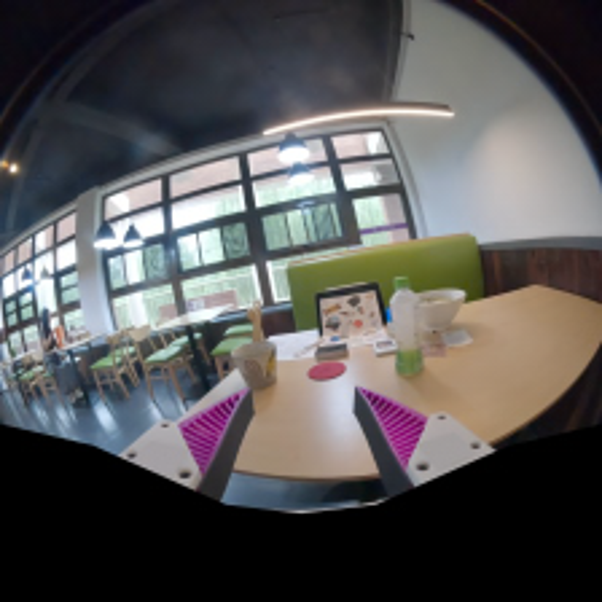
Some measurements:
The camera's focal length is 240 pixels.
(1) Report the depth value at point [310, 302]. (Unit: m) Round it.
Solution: 1.48
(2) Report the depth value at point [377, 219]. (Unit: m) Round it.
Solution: 3.12
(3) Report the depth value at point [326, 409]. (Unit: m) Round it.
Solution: 0.37
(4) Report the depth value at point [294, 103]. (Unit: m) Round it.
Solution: 2.25
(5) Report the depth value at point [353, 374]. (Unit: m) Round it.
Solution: 0.48
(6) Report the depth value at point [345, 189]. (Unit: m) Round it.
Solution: 3.06
